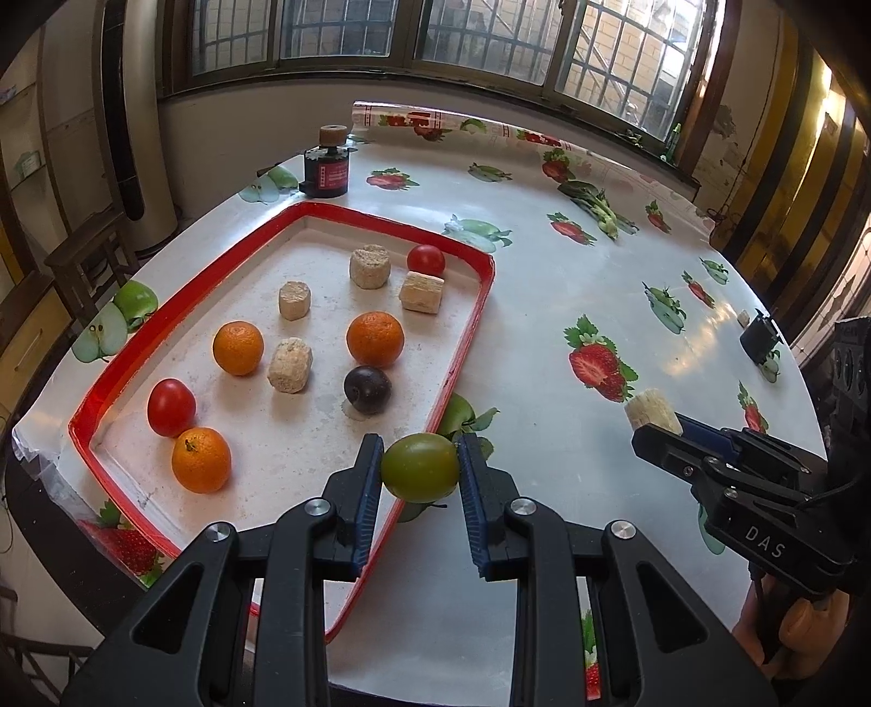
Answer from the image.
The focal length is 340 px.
How wide must the gripper open to fit around the dark plum?
28mm

Please compare the leafy green vegetable and the fruit-print tablecloth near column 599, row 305 and say which is nearer to the camera.
the fruit-print tablecloth

How far into the scene is the red tray, counting from the camera?
209mm

Is the green tomato nearer to the camera than the cork lid, or the other way round?
the green tomato

